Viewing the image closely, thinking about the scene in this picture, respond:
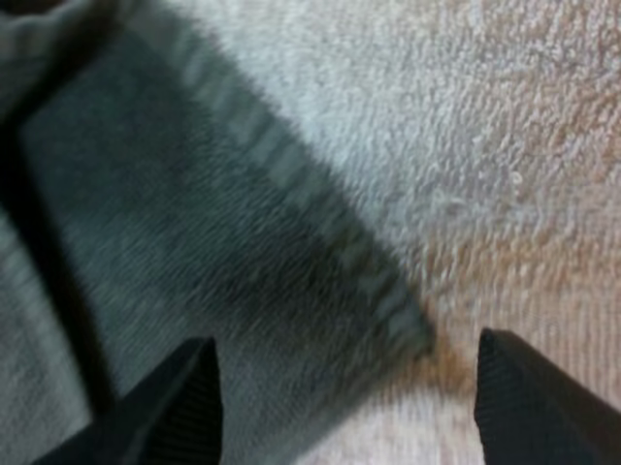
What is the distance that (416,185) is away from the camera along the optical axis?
154 mm

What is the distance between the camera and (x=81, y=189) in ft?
0.588

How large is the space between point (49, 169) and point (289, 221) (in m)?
0.078

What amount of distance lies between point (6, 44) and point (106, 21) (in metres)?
0.032

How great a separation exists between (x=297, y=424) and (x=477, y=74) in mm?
106

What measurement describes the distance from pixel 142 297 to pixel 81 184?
0.039 metres

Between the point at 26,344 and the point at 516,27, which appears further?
the point at 26,344

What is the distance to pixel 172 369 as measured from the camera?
102mm

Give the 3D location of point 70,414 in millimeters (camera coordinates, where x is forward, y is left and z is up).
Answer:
(187, 77, -54)

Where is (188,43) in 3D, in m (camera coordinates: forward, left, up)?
(0.166, 0.036, 0.056)

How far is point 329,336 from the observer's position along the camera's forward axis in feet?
0.537

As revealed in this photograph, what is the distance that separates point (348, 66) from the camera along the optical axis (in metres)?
0.155

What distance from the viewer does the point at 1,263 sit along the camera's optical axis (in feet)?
0.616

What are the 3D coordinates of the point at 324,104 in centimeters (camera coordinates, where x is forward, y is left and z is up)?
(15.8, -0.2, 3.7)

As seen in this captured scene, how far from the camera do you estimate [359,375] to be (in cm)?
16.3

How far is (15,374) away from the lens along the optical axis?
0.190 m

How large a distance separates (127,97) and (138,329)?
0.069 meters

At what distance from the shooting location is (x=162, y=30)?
0.167m

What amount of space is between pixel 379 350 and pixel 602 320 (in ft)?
0.183
